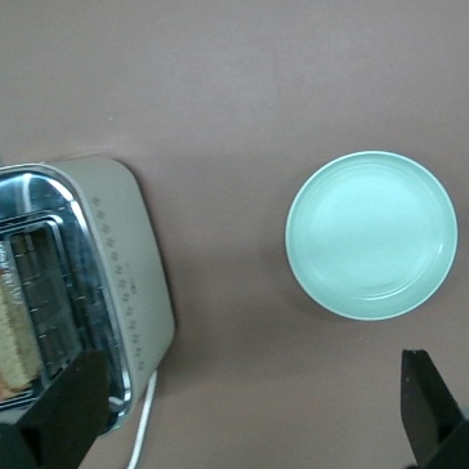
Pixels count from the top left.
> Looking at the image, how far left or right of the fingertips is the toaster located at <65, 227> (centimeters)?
18 centimeters left
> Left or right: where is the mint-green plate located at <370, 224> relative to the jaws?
right
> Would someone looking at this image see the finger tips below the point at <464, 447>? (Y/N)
N
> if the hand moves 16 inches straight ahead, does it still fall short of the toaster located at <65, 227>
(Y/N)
N
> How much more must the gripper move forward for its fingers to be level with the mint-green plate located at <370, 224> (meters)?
about 0.43 meters
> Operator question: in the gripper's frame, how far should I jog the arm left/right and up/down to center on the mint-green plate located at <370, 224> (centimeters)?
11 centimeters right, 4 centimeters down
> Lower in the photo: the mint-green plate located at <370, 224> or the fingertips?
the fingertips
